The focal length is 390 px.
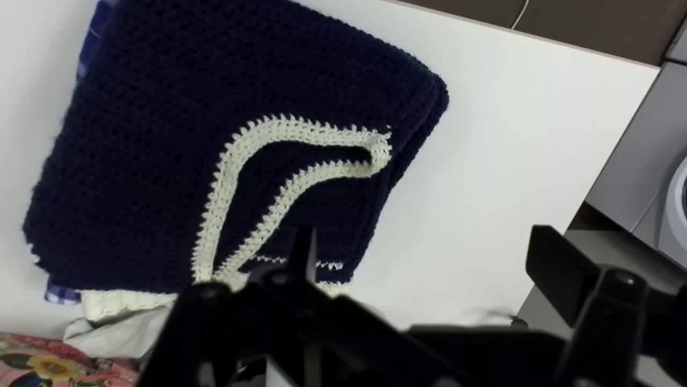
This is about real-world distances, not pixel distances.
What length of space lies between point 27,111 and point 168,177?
142mm

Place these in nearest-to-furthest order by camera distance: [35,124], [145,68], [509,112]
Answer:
[145,68], [35,124], [509,112]

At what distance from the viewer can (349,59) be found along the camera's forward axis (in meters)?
0.304

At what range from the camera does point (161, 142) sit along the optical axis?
0.897 feet

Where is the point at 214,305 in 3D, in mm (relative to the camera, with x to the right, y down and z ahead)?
(-34, 28, 101)

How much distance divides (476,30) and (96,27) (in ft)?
1.069

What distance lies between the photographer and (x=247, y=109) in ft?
0.932

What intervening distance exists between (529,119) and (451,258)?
21.1 cm

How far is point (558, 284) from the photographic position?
13.5 cm

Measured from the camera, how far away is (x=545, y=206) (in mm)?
554

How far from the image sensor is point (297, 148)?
0.317 meters

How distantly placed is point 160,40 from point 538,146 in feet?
1.410

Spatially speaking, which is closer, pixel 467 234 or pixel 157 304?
pixel 157 304

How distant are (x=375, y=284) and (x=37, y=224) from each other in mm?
376

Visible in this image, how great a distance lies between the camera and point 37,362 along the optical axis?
0.390 m

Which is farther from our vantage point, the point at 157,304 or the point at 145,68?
the point at 157,304

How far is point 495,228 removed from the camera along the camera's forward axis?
1.793 feet

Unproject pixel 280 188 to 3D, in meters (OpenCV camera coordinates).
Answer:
(-0.053, -0.005, 0.319)

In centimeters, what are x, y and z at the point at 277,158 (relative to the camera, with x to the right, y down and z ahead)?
(-5.5, -2.9, 31.1)

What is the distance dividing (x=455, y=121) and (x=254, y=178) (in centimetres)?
24.1

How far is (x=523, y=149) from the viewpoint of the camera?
0.485 meters

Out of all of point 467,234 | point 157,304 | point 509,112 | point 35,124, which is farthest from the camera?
point 467,234

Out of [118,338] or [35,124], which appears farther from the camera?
[118,338]
